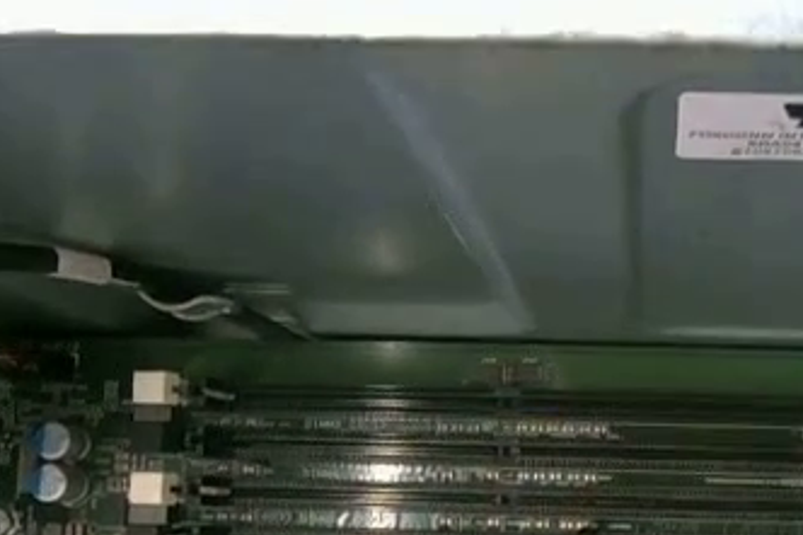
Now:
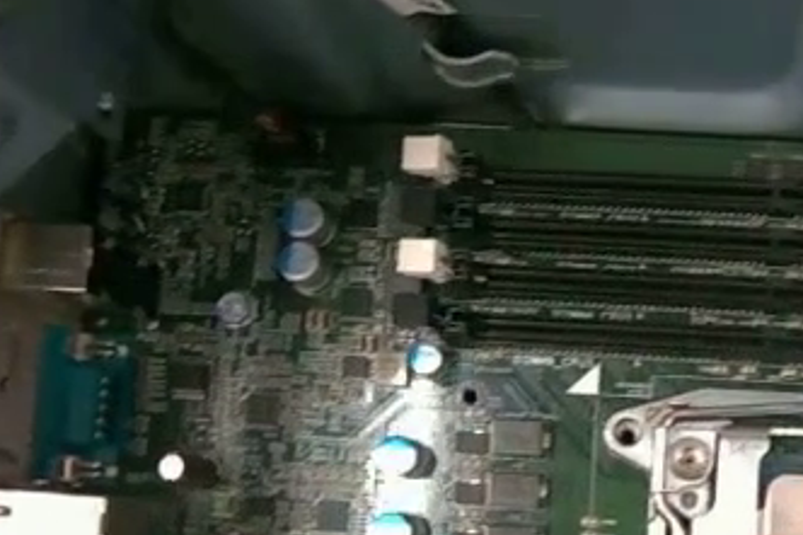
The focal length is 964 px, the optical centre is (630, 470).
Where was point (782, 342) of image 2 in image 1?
out of view
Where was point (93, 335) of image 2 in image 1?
out of view
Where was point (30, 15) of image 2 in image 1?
out of view
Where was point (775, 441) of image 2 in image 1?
out of view
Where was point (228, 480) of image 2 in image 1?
out of view
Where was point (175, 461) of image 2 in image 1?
out of view
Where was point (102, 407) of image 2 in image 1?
out of view
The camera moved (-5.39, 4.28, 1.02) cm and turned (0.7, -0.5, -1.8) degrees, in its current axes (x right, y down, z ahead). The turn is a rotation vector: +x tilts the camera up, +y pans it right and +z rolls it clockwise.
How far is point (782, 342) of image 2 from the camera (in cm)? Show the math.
In image 1: out of view, so can't triangulate
Depth by eye ≈ 19.2 cm
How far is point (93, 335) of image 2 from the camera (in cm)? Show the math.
In image 1: out of view, so can't triangulate
Depth by eye ≈ 19.5 cm
